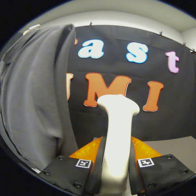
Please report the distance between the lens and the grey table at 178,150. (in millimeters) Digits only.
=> 193
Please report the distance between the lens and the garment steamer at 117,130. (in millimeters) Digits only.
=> 115
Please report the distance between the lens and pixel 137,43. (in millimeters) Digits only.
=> 675
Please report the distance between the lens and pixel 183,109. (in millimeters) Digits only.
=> 679
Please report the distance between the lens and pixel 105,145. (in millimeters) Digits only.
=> 105
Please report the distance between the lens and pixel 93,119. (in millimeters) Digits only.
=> 850
